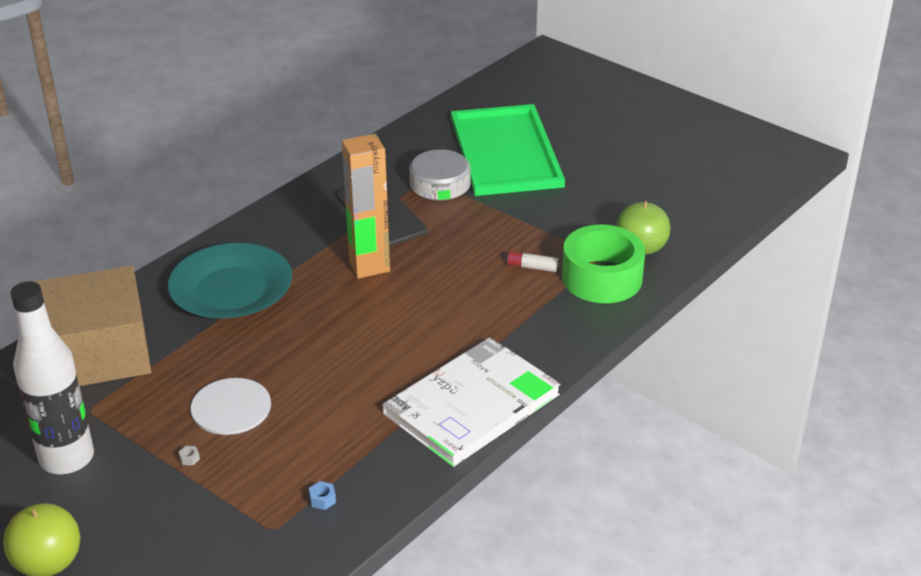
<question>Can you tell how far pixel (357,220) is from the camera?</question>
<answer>1.73 meters.</answer>
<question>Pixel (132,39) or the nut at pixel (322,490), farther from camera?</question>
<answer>Pixel (132,39).</answer>
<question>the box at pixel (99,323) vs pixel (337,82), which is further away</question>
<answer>Pixel (337,82).</answer>
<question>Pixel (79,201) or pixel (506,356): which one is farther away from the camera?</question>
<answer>Pixel (79,201).</answer>
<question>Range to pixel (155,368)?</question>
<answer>1.65 meters.</answer>
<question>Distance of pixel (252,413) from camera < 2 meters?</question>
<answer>Yes.</answer>
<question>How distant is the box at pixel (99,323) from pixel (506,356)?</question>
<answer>0.47 meters.</answer>
